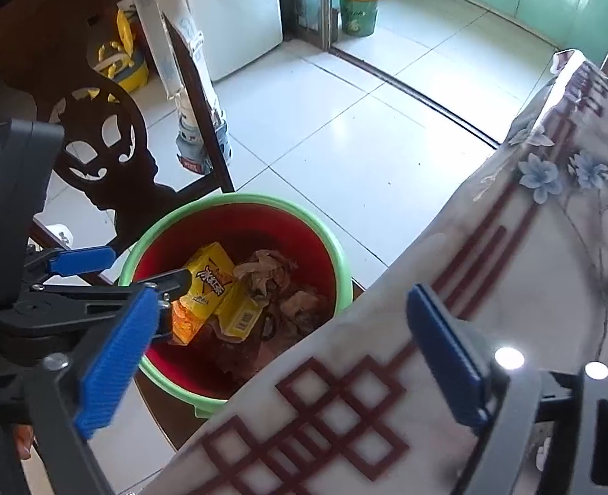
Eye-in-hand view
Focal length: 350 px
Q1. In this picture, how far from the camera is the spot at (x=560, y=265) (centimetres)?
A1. 26.0 centimetres

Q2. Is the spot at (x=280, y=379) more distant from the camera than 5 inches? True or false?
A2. True

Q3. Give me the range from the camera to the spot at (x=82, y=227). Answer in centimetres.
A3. 115.7 centimetres

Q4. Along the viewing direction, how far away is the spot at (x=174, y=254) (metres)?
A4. 0.415 metres

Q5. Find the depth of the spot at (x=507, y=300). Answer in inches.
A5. 9.9 inches

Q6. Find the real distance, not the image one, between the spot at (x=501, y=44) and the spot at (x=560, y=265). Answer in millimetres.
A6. 2108 millimetres

